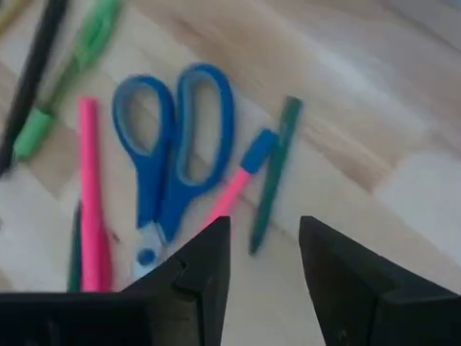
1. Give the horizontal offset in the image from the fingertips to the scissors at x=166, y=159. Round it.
left: 0.05m
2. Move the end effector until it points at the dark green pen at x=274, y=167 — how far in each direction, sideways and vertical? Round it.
right: 0.01m / up: 0.00m
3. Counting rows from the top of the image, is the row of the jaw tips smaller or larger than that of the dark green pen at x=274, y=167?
larger
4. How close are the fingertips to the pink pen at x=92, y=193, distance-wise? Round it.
0.13m
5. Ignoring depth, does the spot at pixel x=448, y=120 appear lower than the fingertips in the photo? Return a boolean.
false
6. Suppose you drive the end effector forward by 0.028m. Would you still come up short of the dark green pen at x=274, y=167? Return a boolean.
true
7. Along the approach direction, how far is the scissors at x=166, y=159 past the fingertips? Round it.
0.08m
